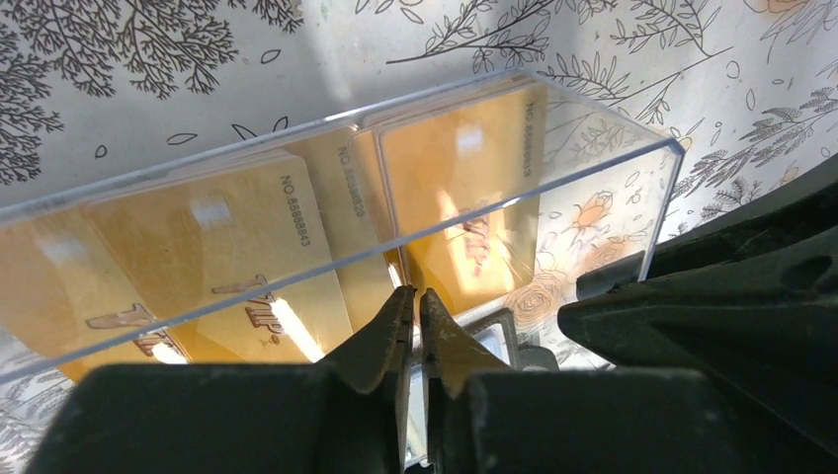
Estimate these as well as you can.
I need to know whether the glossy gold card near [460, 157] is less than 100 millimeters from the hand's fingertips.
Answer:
yes
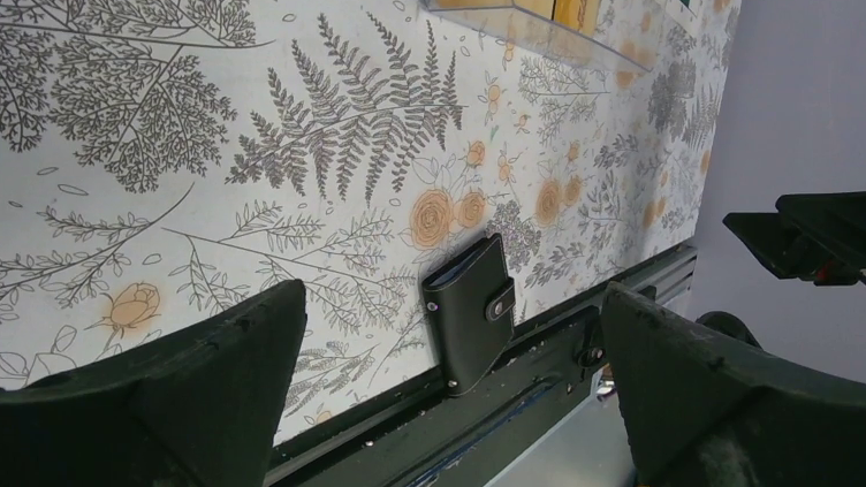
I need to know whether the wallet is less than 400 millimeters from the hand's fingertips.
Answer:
yes
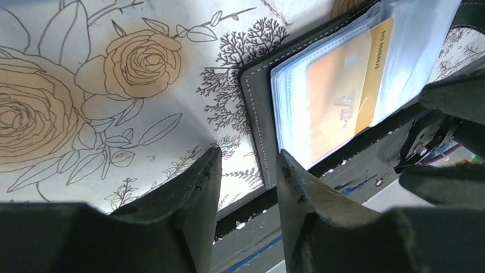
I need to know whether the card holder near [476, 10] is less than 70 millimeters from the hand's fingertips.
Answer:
no
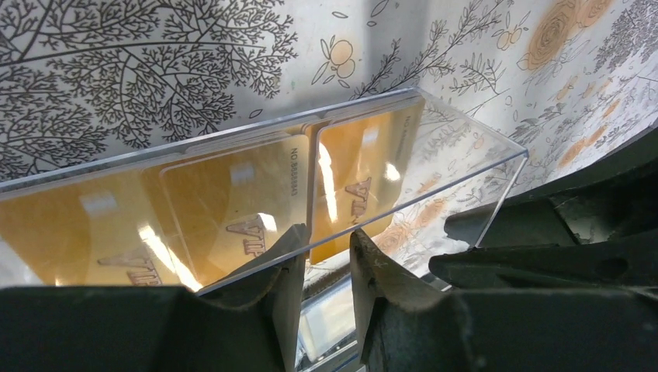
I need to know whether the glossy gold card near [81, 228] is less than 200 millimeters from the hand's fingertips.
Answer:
yes
